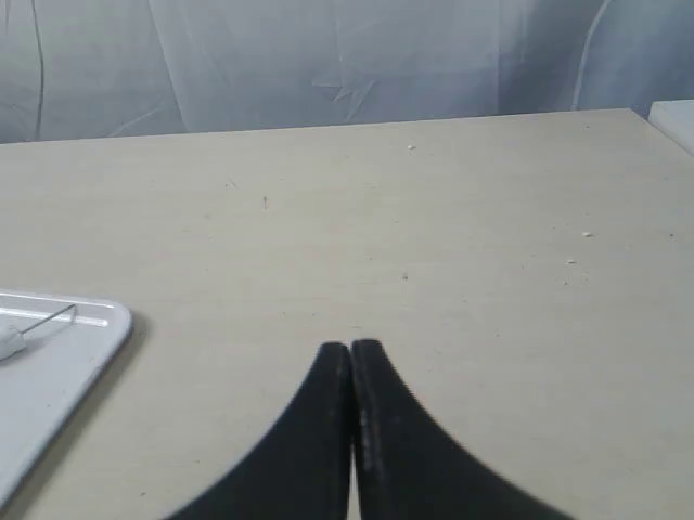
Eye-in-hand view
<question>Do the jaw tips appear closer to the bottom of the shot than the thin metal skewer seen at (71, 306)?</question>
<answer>yes</answer>
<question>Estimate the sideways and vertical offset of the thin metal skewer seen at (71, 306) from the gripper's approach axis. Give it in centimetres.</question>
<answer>20.2 to the left and 11.4 down</answer>
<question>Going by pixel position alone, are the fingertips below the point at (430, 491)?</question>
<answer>no</answer>
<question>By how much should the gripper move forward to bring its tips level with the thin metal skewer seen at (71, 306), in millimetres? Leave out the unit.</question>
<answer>259</answer>
